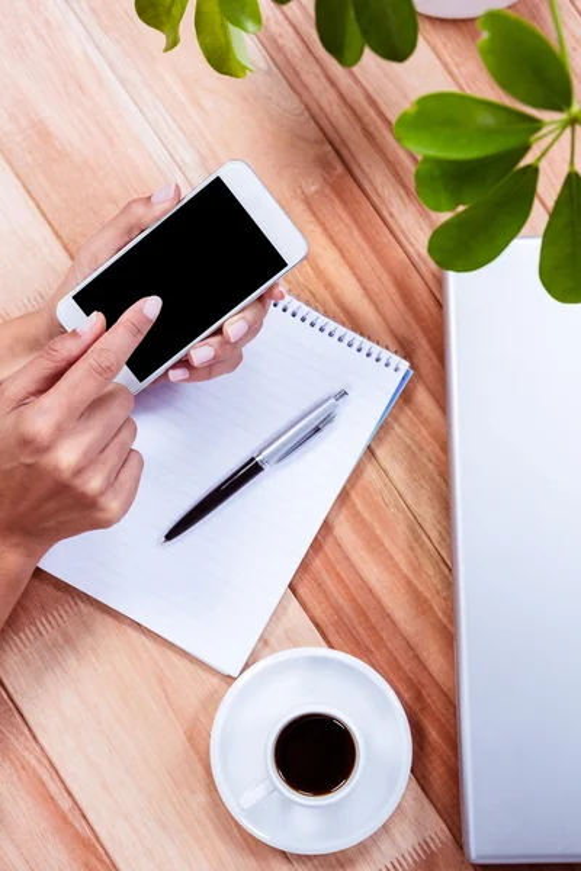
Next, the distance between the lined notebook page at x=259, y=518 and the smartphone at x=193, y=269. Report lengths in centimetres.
It's about 15.7 centimetres.
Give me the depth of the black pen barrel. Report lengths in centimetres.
78.4 centimetres, roughly.
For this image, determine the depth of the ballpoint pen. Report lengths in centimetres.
Roughly 78.2 centimetres.
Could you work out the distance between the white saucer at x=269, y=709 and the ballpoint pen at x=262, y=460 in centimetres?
The distance is about 14.5 centimetres.
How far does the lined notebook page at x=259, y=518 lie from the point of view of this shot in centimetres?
That's 78.8 centimetres.
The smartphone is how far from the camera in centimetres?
73.1 centimetres.
